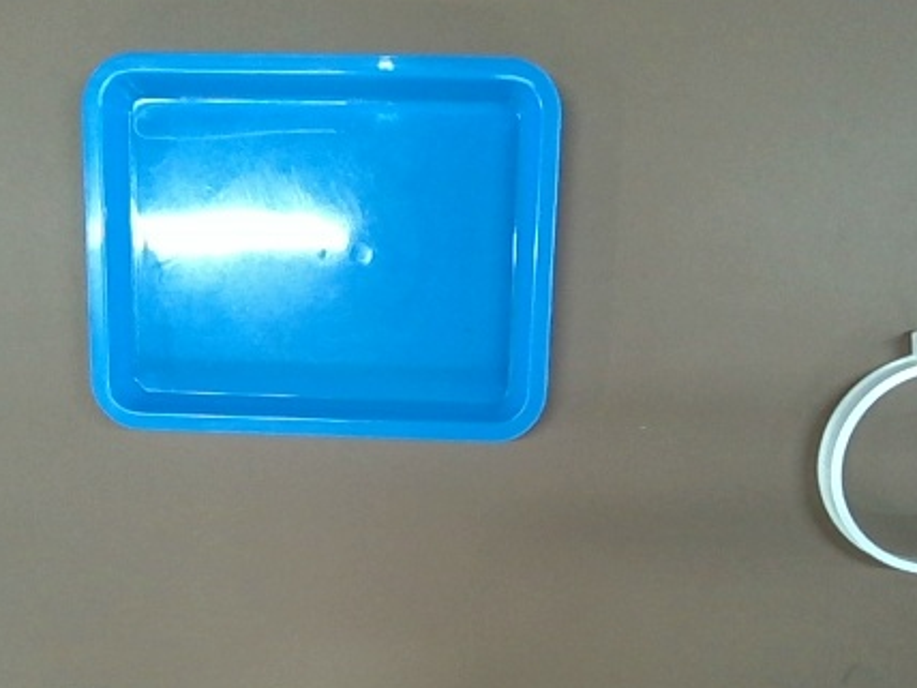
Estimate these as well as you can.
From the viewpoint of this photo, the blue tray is sixty-one centimetres away.
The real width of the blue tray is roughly thirty-three centimetres.
